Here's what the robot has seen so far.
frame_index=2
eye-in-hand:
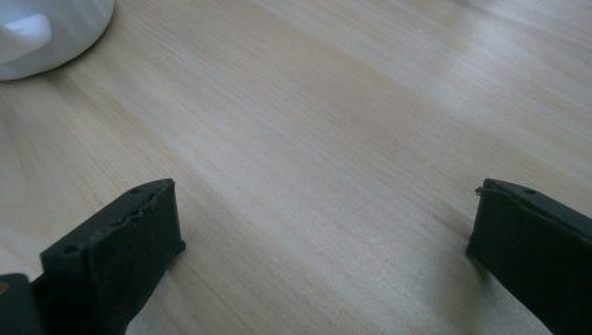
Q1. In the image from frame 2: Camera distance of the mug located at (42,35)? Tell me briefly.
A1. The depth is 11.2 cm.

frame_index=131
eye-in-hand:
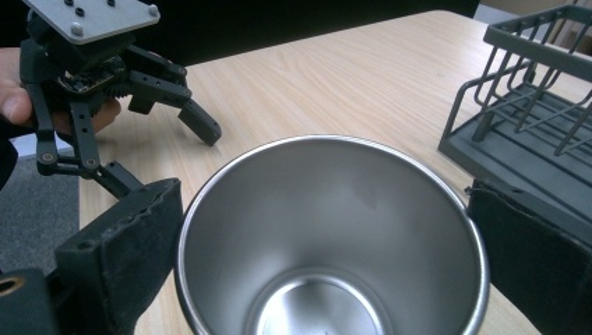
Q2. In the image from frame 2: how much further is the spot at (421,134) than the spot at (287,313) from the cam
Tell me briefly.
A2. The spot at (421,134) is 2.8 cm farther back.

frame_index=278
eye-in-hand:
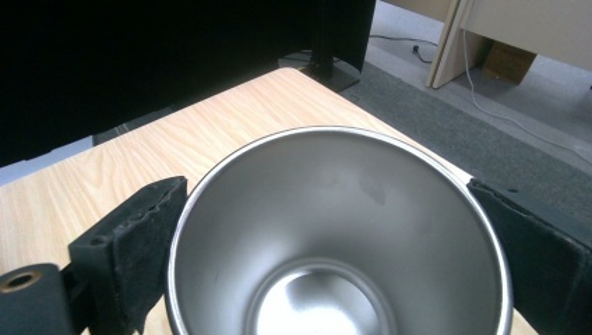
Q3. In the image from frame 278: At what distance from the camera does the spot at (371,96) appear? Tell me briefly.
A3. About 160.6 cm from the camera.

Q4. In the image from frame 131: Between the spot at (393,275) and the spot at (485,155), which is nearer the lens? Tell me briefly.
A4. The spot at (393,275) is in front.

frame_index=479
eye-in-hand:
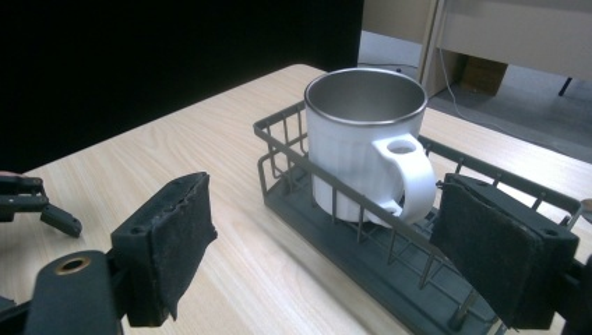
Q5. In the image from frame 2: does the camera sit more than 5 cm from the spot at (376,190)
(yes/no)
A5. yes

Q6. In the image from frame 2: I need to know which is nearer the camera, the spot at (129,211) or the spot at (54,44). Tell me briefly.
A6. the spot at (129,211)

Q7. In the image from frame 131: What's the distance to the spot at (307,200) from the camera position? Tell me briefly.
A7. 10.9 cm, roughly.

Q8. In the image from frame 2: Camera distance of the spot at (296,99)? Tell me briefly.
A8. 12.4 cm from the camera.

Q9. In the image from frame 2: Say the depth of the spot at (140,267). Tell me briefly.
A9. 6.6 cm, roughly.

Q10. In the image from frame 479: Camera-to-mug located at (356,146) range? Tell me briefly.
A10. 19.8 cm or so.

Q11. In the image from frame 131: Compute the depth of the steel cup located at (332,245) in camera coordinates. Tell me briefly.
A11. It's about 11.3 cm away.

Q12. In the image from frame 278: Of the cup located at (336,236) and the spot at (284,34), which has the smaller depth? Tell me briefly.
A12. The cup located at (336,236), it seems.

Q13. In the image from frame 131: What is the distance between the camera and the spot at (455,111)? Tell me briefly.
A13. Somewhere near 23.8 cm.

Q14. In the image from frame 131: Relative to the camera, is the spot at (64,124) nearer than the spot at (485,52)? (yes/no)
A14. yes

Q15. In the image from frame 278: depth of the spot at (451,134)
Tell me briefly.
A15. I'd estimate 138.1 cm.

